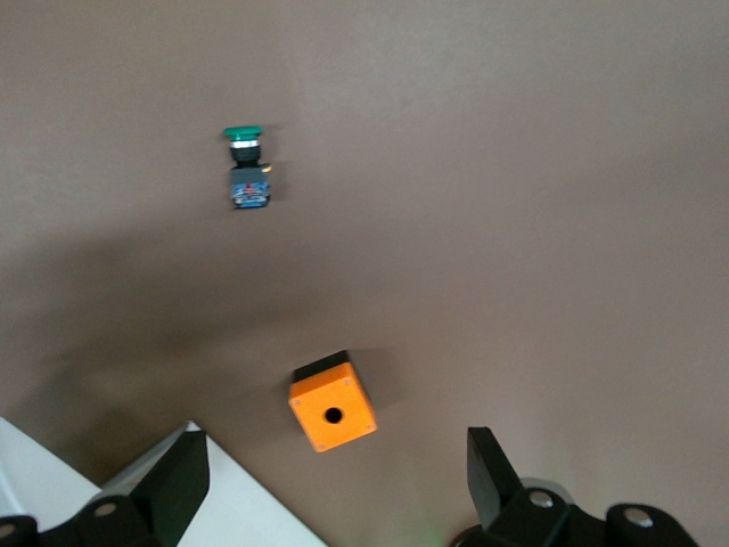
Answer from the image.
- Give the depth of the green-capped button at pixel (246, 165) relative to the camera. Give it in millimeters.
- I'd estimate 436 mm.
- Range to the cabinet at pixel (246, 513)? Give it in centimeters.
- Approximately 51.9 cm.
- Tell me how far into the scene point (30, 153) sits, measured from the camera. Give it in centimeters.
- 43.3 cm or so.
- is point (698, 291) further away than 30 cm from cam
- Yes
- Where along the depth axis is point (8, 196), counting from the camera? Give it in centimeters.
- Depth: 44.4 cm.
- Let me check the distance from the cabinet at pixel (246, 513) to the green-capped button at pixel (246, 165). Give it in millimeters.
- I'd say 400 mm.
